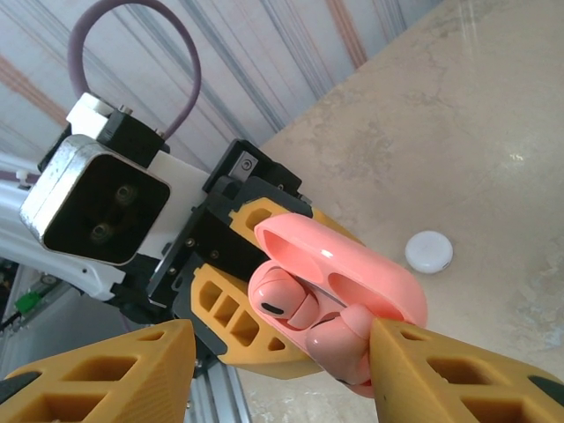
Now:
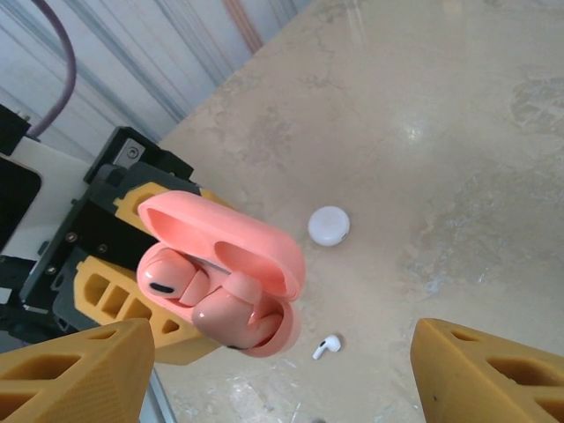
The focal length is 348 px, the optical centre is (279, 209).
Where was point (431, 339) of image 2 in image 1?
on the gripper
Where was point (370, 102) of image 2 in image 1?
[486, 124]
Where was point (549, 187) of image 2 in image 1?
out of view
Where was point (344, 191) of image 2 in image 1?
[448, 217]
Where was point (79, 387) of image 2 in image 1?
on the gripper
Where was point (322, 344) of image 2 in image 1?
hidden
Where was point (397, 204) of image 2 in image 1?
[511, 238]
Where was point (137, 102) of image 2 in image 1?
[241, 110]
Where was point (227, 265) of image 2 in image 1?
moved
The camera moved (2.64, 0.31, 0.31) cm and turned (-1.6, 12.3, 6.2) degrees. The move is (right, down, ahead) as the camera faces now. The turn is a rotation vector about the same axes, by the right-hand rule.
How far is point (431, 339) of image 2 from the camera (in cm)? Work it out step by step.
Same point in image 1: it moves with the camera, so can't triangulate
Depth by eye ≈ 8.3 cm
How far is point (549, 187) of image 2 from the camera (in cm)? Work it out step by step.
Same point in image 1: out of view, so can't triangulate
Depth by eye ≈ 34.4 cm
